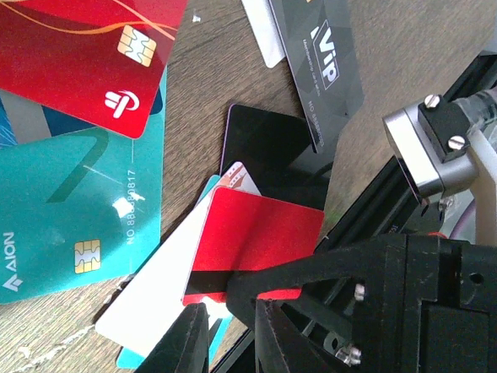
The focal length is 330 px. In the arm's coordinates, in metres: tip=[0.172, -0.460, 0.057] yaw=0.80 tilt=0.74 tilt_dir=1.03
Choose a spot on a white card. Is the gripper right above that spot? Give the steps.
White card: at (155, 287)
Spot straight below the gripper: (153, 267)
Offset right in the picture ~ 0.001 m
Offset up in the picture ~ -0.009 m
Picture right, in the arm's axes = (cos(yaw), sin(yaw)) = (cos(0.80), sin(0.80)) = (0.697, 0.717)
Picture up, in the arm's axes = (-sin(yaw), cos(yaw)) = (-0.717, 0.697)
Move = offset right * picture right + offset up * picture up = 0.001 * (0.697, 0.717) + (-0.009) * (-0.717, 0.697) = (0.007, -0.006) m
Goal = tip + move = (0.172, -0.460) + (0.007, -0.006) = (0.179, -0.466) m
Distance to move = sqrt(0.007**2 + (-0.006)**2) = 0.009 m
Lined up (within 0.02 m)? 0.009 < 0.02, so yes
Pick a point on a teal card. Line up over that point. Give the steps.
Teal card: at (67, 215)
Spot straight below the gripper: (153, 267)
Offset right in the picture ~ -0.028 m
Offset up in the picture ~ 0.027 m
Picture right, in the arm's axes = (cos(yaw), sin(yaw)) = (cos(0.80), sin(0.80)) = (0.697, 0.717)
Picture up, in the arm's axes = (-sin(yaw), cos(yaw)) = (-0.717, 0.697)
Move = offset right * picture right + offset up * picture up = -0.028 * (0.697, 0.717) + 0.027 * (-0.717, 0.697) = (-0.039, -0.001) m
Goal = tip + move = (0.172, -0.460) + (-0.039, -0.001) = (0.133, -0.461) m
Distance to move = sqrt((-0.039)**2 + (-0.001)**2) = 0.039 m
Lined up to begin with (within 0.02 m)? 0.039 >= 0.02, so no
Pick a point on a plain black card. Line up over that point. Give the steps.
Plain black card: at (273, 151)
Spot straight below the gripper: (153, 267)
Offset right in the picture ~ 0.066 m
Offset up in the picture ~ 0.038 m
Picture right, in the arm's axes = (cos(yaw), sin(yaw)) = (cos(0.80), sin(0.80)) = (0.697, 0.717)
Picture up, in the arm's axes = (-sin(yaw), cos(yaw)) = (-0.717, 0.697)
Move = offset right * picture right + offset up * picture up = 0.066 * (0.697, 0.717) + 0.038 * (-0.717, 0.697) = (0.019, 0.074) m
Goal = tip + move = (0.172, -0.460) + (0.019, 0.074) = (0.191, -0.386) m
Distance to move = sqrt(0.019**2 + 0.074**2) = 0.076 m
Lined up to begin with (within 0.02 m)? 0.076 >= 0.02, so no
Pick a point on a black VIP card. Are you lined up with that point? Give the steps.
Black VIP card: at (320, 55)
Spot straight below the gripper: (153, 267)
Offset right in the picture ~ 0.097 m
Offset up in the picture ~ 0.083 m
Picture right, in the arm's axes = (cos(yaw), sin(yaw)) = (cos(0.80), sin(0.80)) = (0.697, 0.717)
Picture up, in the arm's axes = (-sin(yaw), cos(yaw)) = (-0.717, 0.697)
Move = offset right * picture right + offset up * picture up = 0.097 * (0.697, 0.717) + 0.083 * (-0.717, 0.697) = (0.008, 0.127) m
Goal = tip + move = (0.172, -0.460) + (0.008, 0.127) = (0.180, -0.333) m
Distance to move = sqrt(0.008**2 + 0.127**2) = 0.127 m
Lined up (within 0.02 m)? 0.127 >= 0.02, so no
